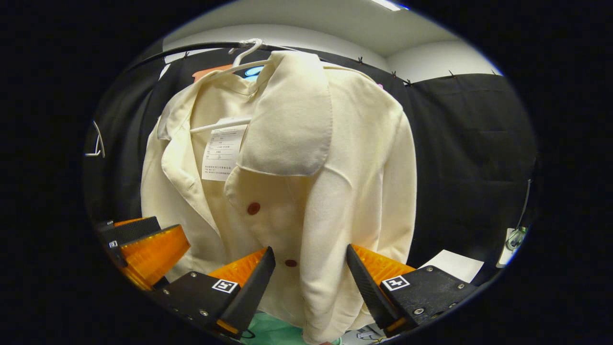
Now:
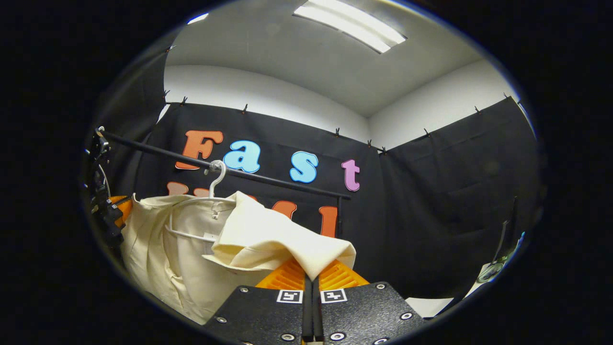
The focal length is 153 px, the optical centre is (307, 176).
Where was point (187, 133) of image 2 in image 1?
[194, 74]
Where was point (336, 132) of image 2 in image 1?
[359, 60]
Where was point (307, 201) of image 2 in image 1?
hidden
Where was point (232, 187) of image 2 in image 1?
hidden
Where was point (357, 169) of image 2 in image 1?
hidden
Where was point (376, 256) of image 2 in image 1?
hidden
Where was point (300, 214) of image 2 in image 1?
hidden
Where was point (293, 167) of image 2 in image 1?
hidden
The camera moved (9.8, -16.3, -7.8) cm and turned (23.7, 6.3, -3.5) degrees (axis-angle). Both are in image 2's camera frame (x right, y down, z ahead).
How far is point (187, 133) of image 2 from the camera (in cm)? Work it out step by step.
Same point in image 1: (194, 74)
Lens distortion: too large to triangulate
Depth ≈ 76.9 cm
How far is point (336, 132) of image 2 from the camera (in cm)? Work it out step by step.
Same point in image 1: (359, 60)
Lens distortion: too large to triangulate
Depth ≈ 132.2 cm
